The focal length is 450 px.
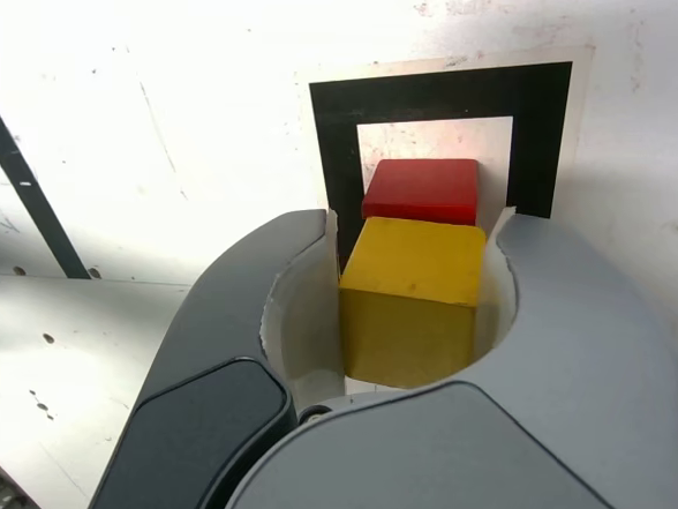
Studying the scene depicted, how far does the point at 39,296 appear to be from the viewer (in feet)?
1.03

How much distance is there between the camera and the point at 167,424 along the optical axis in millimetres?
66

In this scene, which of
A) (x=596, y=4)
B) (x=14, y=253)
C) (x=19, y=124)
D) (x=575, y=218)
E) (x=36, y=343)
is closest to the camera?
(x=596, y=4)

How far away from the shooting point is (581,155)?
0.17 metres

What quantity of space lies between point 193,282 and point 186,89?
115 mm

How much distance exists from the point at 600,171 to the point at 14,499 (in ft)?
12.11

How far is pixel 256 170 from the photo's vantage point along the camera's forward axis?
213 millimetres

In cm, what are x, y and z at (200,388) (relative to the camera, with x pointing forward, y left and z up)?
(7.1, 2.2, -2.1)

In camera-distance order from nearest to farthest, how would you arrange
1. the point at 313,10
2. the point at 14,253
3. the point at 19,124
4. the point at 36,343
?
the point at 313,10 < the point at 19,124 < the point at 14,253 < the point at 36,343

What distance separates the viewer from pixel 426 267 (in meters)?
0.13

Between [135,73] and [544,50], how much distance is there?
16.8cm

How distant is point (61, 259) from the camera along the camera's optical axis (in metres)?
0.28

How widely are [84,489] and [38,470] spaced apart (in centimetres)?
5.8

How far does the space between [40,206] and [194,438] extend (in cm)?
25.7

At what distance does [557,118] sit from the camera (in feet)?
0.56

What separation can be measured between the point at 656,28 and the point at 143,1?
188mm

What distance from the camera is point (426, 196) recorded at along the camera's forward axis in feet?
0.54

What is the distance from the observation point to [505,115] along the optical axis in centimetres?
17.3

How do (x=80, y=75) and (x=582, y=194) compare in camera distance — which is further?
(x=80, y=75)

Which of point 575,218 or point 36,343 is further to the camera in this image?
point 36,343

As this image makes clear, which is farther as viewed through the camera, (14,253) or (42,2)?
(14,253)

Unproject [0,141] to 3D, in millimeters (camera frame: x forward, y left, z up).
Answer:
(240, 184, 62)

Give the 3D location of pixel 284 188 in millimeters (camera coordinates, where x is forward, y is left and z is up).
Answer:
(215, 26, 31)
